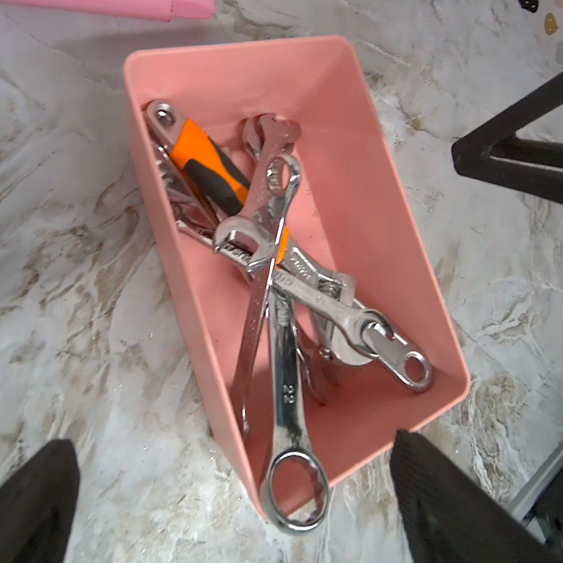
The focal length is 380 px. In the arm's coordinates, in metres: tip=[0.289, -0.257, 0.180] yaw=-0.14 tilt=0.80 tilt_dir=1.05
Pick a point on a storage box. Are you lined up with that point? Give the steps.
Storage box: pixel (300, 80)
Going straight down, the gripper lands at: (143, 390)
Gap right in the picture ≈ 0.089 m
Gap up in the picture ≈ 0.198 m
Picture right, in the arm's axes = (cos(yaw), sin(yaw)) = (cos(-0.14), sin(-0.14)) = (0.990, -0.140)
Picture up, in the arm's axes = (-sin(yaw), cos(yaw)) = (0.140, 0.990)
Move = gap right · picture right + gap up · picture up = 0.089 · (0.990, -0.140) + 0.198 · (0.140, 0.990) = (0.116, 0.184) m
Goal = tip + move = (0.289, -0.257) + (0.116, 0.184) = (0.405, -0.073) m
Length of the move = √(0.116² + 0.184²) = 0.218 m
Lined up (within 0.02 m)? 0.218 ≥ 0.02, so no
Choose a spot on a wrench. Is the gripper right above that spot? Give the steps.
Wrench: pixel (293, 448)
Going straight down, the gripper lands at: (143, 390)
Gap right in the picture ≈ 0.061 m
Gap up in the picture ≈ -0.019 m
Picture right, in the arm's axes = (cos(yaw), sin(yaw)) = (cos(-0.14), sin(-0.14)) = (0.990, -0.140)
Picture up, in the arm's axes = (-sin(yaw), cos(yaw)) = (0.140, 0.990)
Move = gap right · picture right + gap up · picture up = 0.061 · (0.990, -0.140) + (-0.019) · (0.140, 0.990) = (0.058, -0.027) m
Goal = tip + move = (0.289, -0.257) + (0.058, -0.027) = (0.347, -0.284) m
Length of the move = √(0.058² + (-0.027)²) = 0.064 m
Lined up (within 0.02 m)? 0.064 ≥ 0.02, so no
